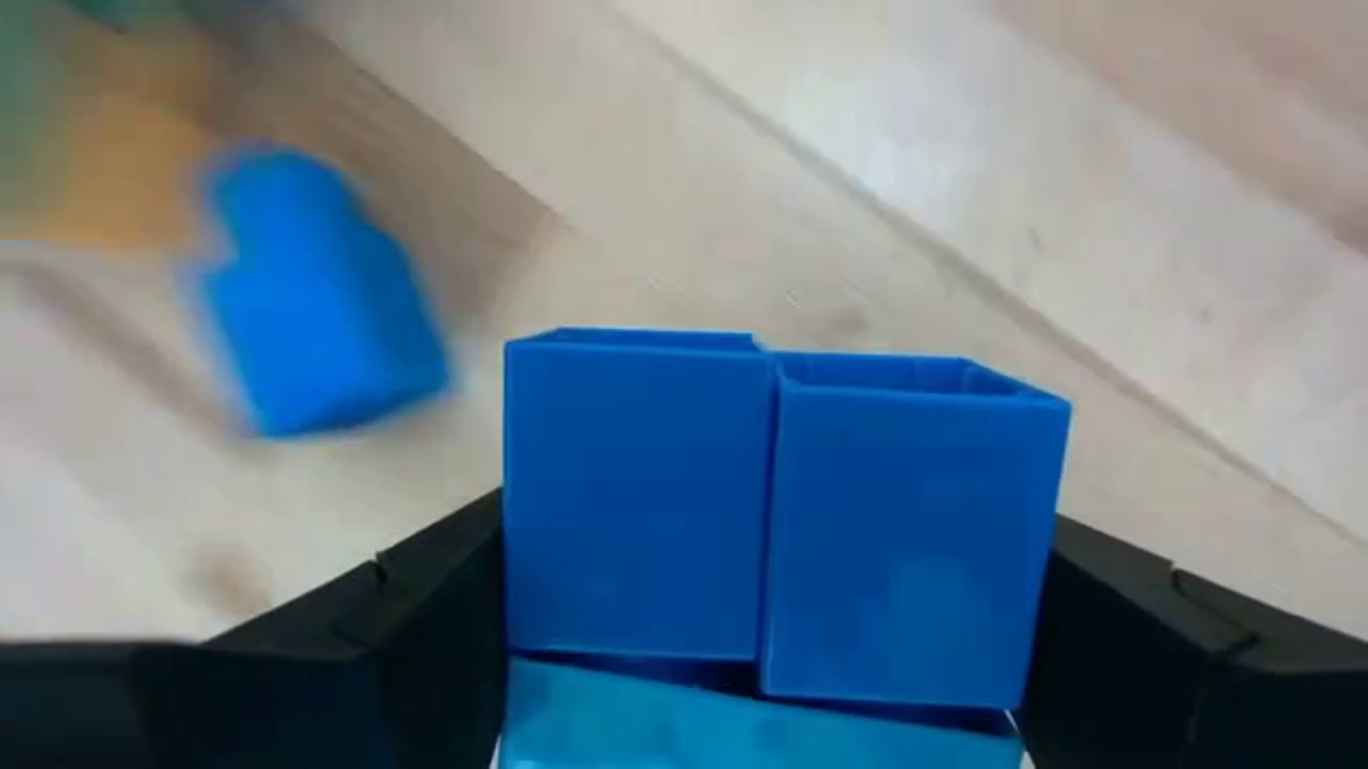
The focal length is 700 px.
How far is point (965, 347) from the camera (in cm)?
14.5
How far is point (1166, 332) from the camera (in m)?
0.139
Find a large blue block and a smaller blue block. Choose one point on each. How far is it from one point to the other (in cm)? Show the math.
Large blue block: pixel (591, 718), depth: about 8.1 cm
Smaller blue block: pixel (334, 353), depth: about 13.4 cm
Difference in the image plane: about 7.3 cm
Depth difference = 13.4 - 8.1 = 5.3 cm
Distance = sqrt(difference in the image plane^2 + depth difference^2) = sqrt(7.3^2 + 5.3^2) = 9.0 cm
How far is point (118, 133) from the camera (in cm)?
15.0
